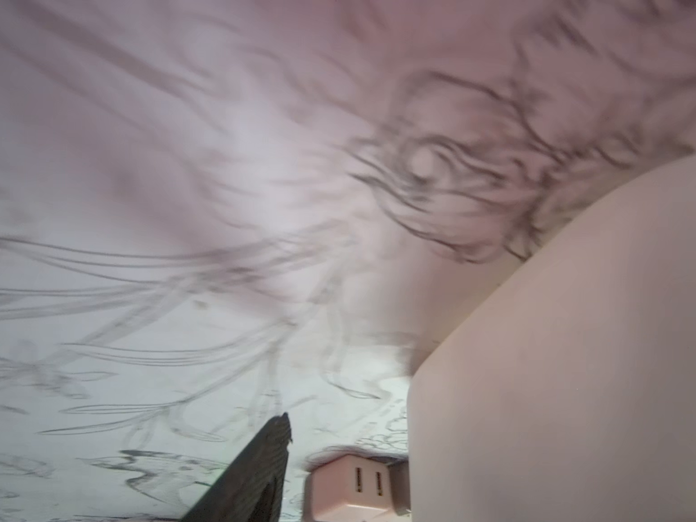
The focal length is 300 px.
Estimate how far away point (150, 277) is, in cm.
8.7
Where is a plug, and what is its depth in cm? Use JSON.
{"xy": [352, 496], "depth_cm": 18.0}
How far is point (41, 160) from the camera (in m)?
0.063
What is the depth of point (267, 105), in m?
0.060
